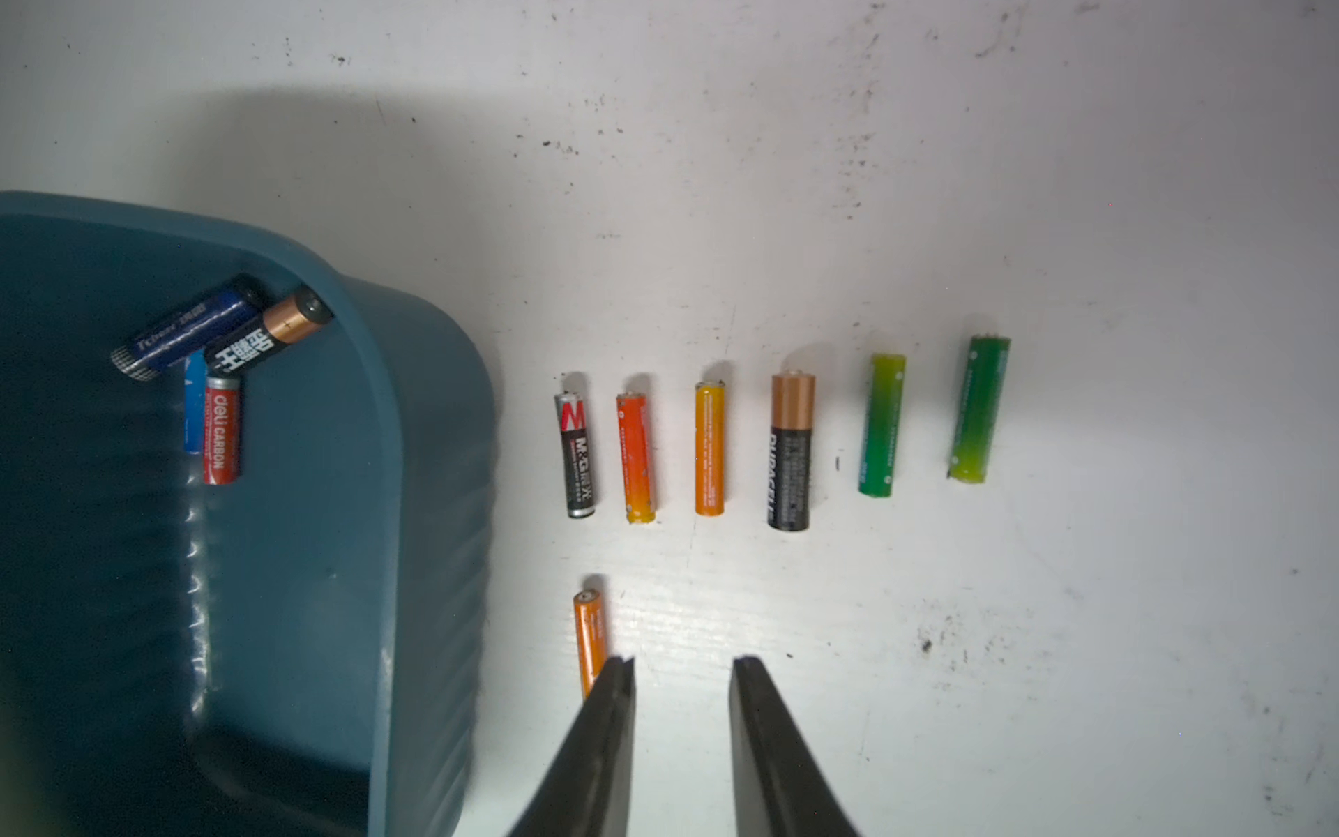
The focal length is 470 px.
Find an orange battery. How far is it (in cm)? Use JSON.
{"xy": [634, 443], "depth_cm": 16.2}
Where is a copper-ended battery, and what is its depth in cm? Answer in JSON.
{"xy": [588, 602], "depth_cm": 17.2}
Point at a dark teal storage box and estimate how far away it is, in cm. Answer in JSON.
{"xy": [239, 635], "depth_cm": 20.9}
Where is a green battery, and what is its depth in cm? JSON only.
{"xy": [890, 364], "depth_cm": 14.6}
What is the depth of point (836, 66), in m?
0.146
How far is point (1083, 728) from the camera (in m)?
0.158
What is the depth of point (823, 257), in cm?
15.3
